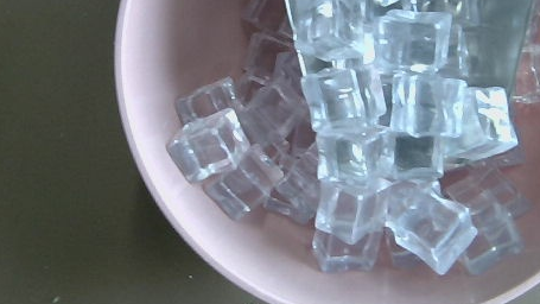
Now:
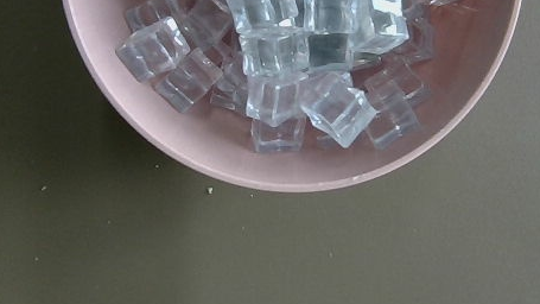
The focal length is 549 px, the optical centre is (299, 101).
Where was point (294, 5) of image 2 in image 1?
[383, 101]
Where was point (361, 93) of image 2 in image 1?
[466, 209]
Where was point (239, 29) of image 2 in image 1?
[316, 126]
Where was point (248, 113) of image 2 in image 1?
[317, 224]
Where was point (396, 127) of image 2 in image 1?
[493, 248]
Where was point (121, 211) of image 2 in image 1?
out of view
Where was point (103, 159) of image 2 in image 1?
[129, 267]
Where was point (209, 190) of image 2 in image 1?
out of view
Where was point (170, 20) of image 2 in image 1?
[230, 112]
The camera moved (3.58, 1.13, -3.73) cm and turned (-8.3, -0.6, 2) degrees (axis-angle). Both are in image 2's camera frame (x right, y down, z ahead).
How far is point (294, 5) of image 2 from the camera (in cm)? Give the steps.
Same point in image 1: (383, 101)
Lens distortion: small
Without the rotation = (383, 101) rotated by (8.3, 0.6, -2) degrees = (388, 18)
Disparity in x = 388 - 294 = 94 px
Pixels from centre = 388 - 299 = 89 px
Depth = (focal length * move right - pixels from centre * move ahead) / disparity = (549 * 3.58 - 89 * (-3.73)) / 94 = (1965.42 - (-331.97)) / 94 = 2297.39 / 94 = 24.4 cm
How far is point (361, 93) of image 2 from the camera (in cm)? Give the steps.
Same point in image 1: (466, 209)
Lens distortion: small
Without the rotation = (466, 209) rotated by (8.3, 0.6, -2) degrees = (472, 122)
Disparity in x = 472 - 361 = 111 px
Pixels from centre = 472 - 299 = 173 px
Depth = (focal length * move right - pixels from centre * move ahead) / disparity = (549 * 3.58 - 173 * (-3.73)) / 111 = (1965.42 - (-645.29)) / 111 = 2610.71 / 111 = 23.5 cm
